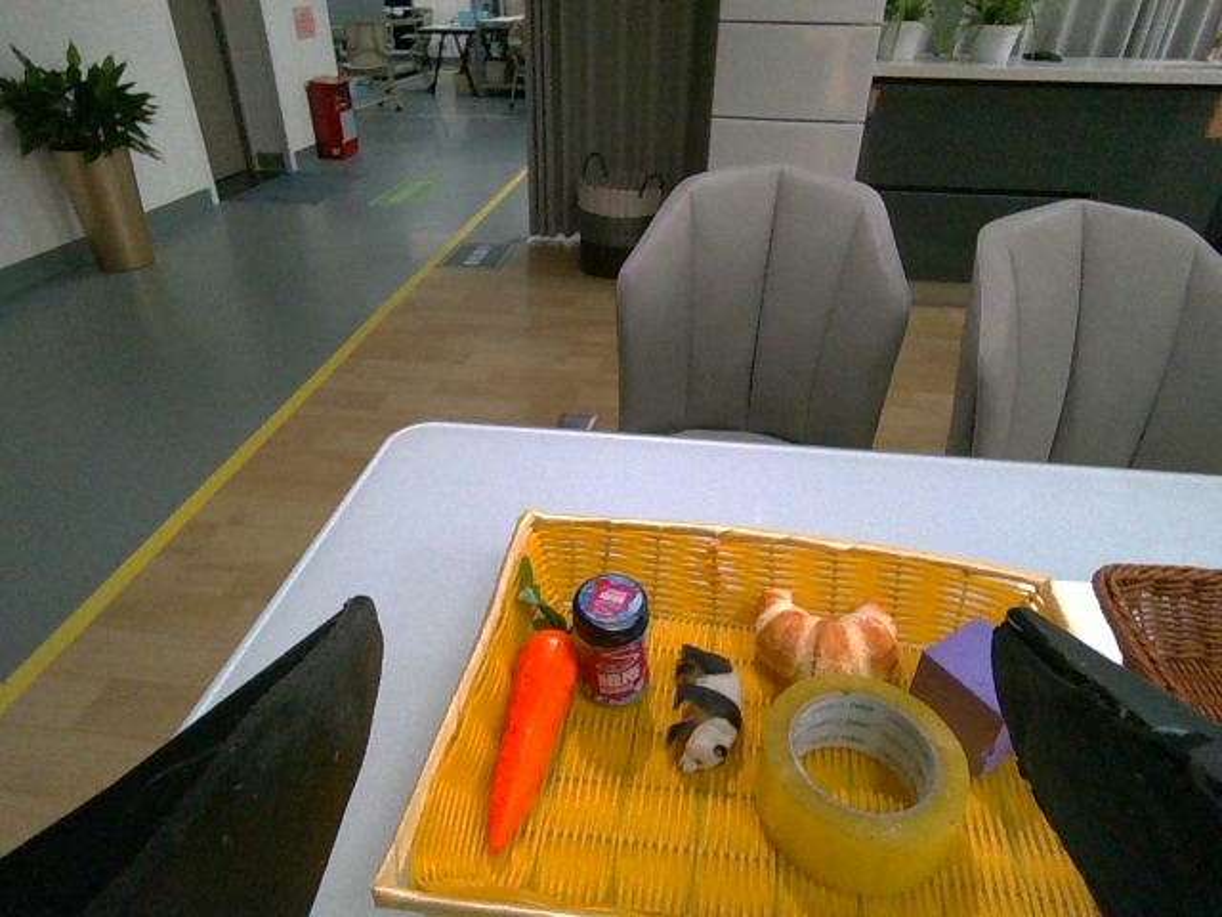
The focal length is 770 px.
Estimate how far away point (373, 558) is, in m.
0.66
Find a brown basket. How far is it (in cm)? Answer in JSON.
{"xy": [1159, 610], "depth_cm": 54.1}
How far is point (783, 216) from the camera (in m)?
1.02
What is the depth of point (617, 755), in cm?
46.8
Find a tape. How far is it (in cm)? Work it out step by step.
Location: (854, 851)
Edges: (760, 772), (967, 799)
Size in pixels = sqrt((967 - 760)**2 + (799 - 772)**2) = 209 px
Physical size ~ 10.5 cm
Distance = focal length * physical size / size in pixels = 770 * 10.5 / 209 = 38.7 cm
